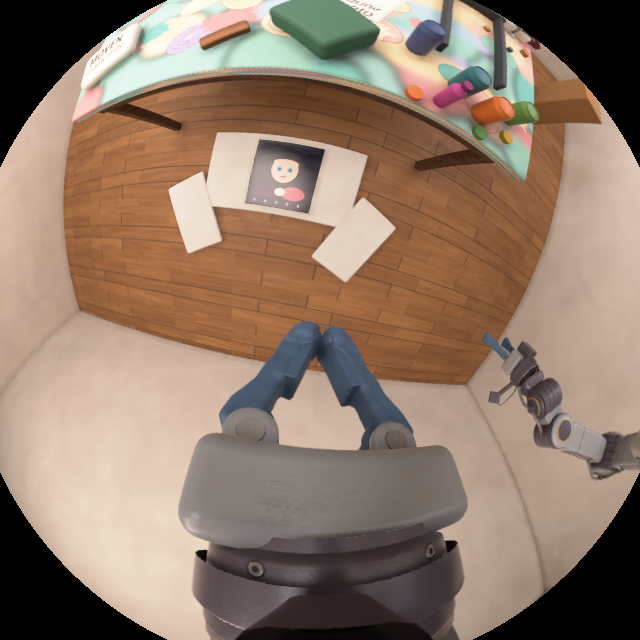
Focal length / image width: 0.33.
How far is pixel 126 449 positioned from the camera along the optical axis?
0.688m

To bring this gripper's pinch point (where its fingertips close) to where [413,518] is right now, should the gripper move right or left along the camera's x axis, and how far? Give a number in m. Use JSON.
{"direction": "right", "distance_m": 0.022}

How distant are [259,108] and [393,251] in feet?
3.858

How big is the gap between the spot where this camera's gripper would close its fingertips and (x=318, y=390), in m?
1.504

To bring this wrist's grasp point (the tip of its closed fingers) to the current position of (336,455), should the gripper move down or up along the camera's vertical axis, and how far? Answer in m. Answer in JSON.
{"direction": "down", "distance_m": 0.021}

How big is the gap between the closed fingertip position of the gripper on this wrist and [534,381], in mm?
424

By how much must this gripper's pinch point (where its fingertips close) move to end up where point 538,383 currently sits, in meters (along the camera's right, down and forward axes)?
(0.408, 0.107, 0.112)

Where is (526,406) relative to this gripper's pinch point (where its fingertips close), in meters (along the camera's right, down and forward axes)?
(0.365, 0.142, 0.105)

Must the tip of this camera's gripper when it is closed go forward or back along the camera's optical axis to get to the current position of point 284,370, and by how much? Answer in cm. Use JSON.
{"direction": "back", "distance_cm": 3.9}

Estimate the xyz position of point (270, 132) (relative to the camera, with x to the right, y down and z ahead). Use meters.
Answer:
(-0.266, -1.008, 0.815)

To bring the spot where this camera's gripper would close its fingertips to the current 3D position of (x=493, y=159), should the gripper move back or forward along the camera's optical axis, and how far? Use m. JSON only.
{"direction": "forward", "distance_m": 0.224}

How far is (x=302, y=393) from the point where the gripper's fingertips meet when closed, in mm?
1454

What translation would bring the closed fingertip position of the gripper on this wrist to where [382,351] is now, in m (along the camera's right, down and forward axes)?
(0.492, 0.237, 1.498)

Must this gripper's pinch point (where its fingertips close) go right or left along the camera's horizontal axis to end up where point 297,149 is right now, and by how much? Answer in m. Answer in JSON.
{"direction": "left", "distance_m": 0.116}

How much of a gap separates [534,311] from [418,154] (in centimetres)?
165.5

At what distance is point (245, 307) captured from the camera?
4.532 ft

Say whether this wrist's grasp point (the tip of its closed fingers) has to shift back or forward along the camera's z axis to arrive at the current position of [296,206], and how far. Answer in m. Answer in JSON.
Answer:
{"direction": "forward", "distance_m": 0.912}

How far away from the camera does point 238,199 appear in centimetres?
99.8

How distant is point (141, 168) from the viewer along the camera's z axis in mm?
793

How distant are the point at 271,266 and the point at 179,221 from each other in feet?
2.209
